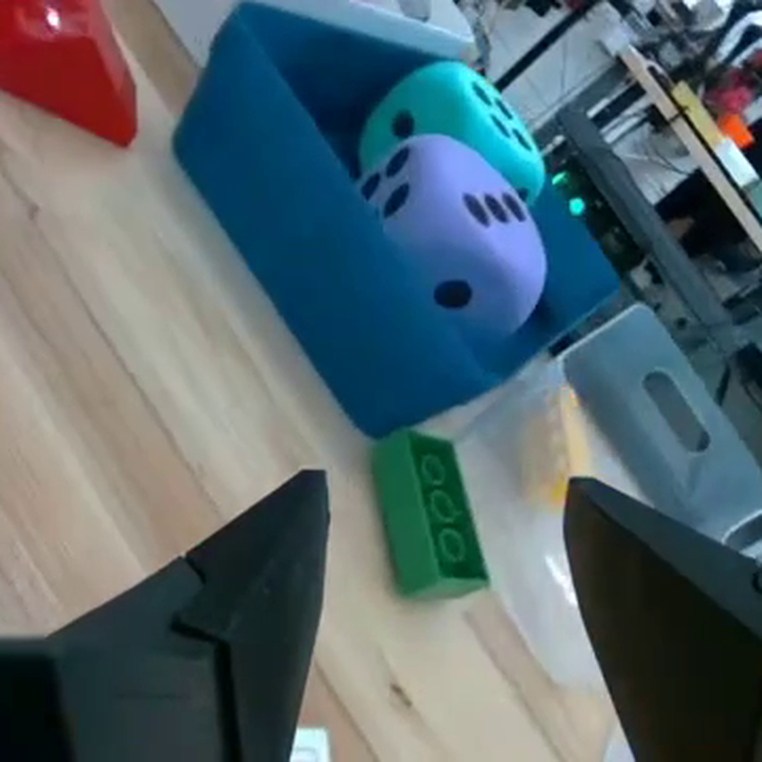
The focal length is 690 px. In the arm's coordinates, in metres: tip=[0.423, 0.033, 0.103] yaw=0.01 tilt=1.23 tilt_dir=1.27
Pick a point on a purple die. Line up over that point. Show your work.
Purple die: pixel (460, 223)
Where the gripper would land: (123, 696)
Offset right in the picture ≈ 0.059 m
Offset up in the picture ≈ 0.178 m
Picture right, in the arm's axes = (cos(yaw), sin(yaw)) = (cos(0.01), sin(0.01)) = (1.000, 0.010)
Picture up, in the arm's axes = (-sin(yaw), cos(yaw)) = (-0.010, 1.000)
Move = offset right * picture right + offset up * picture up = 0.059 * (1.000, 0.010) + 0.178 * (-0.010, 1.000) = (0.057, 0.179) m
Target = tip + move = (0.423, 0.033) + (0.057, 0.179) = (0.480, 0.212) m
Distance to move = sqrt(0.057^2 + 0.179^2) = 0.188 m
Lined up to begin with (within 0.02 m)? 0.188 >= 0.02, so no
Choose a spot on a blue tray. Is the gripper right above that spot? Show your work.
Blue tray: pixel (320, 276)
Where the gripper would land: (123, 696)
Offset right in the picture ≈ 0.025 m
Offset up in the picture ≈ 0.162 m
Picture right, in the arm's axes = (cos(yaw), sin(yaw)) = (cos(0.01), sin(0.01)) = (1.000, 0.010)
Picture up, in the arm's axes = (-sin(yaw), cos(yaw)) = (-0.010, 1.000)
Move = offset right * picture right + offset up * picture up = 0.025 * (1.000, 0.010) + 0.162 * (-0.010, 1.000) = (0.023, 0.162) m
Target = tip + move = (0.423, 0.033) + (0.023, 0.162) = (0.446, 0.195) m
Distance to move = sqrt(0.023^2 + 0.162^2) = 0.164 m
Lined up (within 0.02 m)? 0.164 >= 0.02, so no
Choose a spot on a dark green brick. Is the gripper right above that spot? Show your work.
Dark green brick: pixel (432, 509)
Where the gripper would land: (123, 696)
Offset right in the picture ≈ 0.095 m
Offset up in the picture ≈ 0.087 m
Picture right, in the arm's axes = (cos(yaw), sin(yaw)) = (cos(0.01), sin(0.01)) = (1.000, 0.010)
Picture up, in the arm's axes = (-sin(yaw), cos(yaw)) = (-0.010, 1.000)
Move = offset right * picture right + offset up * picture up = 0.095 * (1.000, 0.010) + 0.087 * (-0.010, 1.000) = (0.094, 0.088) m
Target = tip + move = (0.423, 0.033) + (0.094, 0.088) = (0.517, 0.121) m
Distance to move = sqrt(0.094^2 + 0.088^2) = 0.129 m
Lined up (within 0.02 m)? 0.129 >= 0.02, so no
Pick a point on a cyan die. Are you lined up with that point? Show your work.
Cyan die: pixel (434, 106)
Where the gripper would land: (123, 696)
Offset right in the picture ≈ 0.063 m
Offset up in the picture ≈ 0.308 m
Picture right, in the arm's axes = (cos(yaw), sin(yaw)) = (cos(0.01), sin(0.01)) = (1.000, 0.010)
Picture up, in the arm's axes = (-sin(yaw), cos(yaw)) = (-0.010, 1.000)
Move = offset right * picture right + offset up * picture up = 0.063 * (1.000, 0.010) + 0.308 * (-0.010, 1.000) = (0.060, 0.309) m
Target = tip + move = (0.423, 0.033) + (0.060, 0.309) = (0.483, 0.342) m
Distance to move = sqrt(0.060^2 + 0.309^2) = 0.315 m
Lined up (within 0.02 m)? 0.315 >= 0.02, so no
